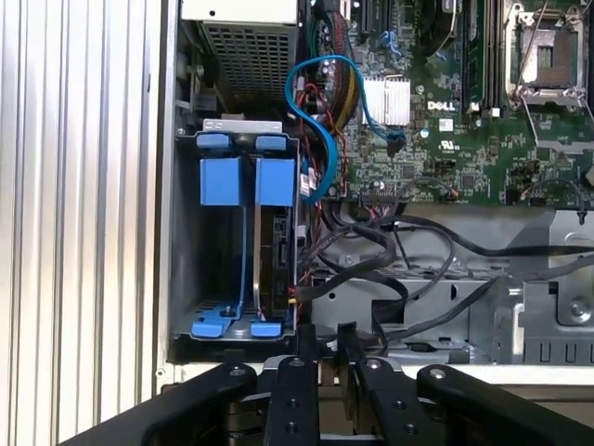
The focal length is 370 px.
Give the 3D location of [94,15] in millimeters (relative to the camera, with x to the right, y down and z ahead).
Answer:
(-197, -207, 354)

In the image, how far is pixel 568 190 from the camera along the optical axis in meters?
0.351

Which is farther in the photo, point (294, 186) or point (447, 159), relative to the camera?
point (447, 159)

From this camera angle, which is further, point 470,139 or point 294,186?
point 470,139

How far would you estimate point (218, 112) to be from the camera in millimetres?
229

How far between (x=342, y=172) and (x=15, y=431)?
1.287 ft

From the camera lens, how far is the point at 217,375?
10.3 centimetres

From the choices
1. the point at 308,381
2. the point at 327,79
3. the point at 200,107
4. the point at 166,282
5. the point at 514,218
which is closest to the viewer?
the point at 308,381

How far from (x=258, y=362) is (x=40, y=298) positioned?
0.267 meters

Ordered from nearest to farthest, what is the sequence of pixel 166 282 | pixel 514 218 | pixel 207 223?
1. pixel 166 282
2. pixel 207 223
3. pixel 514 218

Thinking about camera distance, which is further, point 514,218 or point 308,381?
point 514,218

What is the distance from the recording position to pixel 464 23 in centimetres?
33.8

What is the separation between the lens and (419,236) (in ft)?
1.172

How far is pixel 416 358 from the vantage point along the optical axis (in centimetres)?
23.5

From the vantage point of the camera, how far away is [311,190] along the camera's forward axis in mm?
276

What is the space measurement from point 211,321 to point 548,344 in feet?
0.800

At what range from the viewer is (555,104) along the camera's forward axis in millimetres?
345

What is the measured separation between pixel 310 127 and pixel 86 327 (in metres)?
0.282

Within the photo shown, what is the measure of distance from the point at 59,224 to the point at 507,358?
38.3cm

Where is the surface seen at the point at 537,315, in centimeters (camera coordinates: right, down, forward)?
(17.8, 6.4, 26.8)

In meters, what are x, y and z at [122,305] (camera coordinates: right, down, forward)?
(-0.166, 0.074, 0.350)

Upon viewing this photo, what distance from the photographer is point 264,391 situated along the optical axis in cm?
10.3

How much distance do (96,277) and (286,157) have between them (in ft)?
0.811
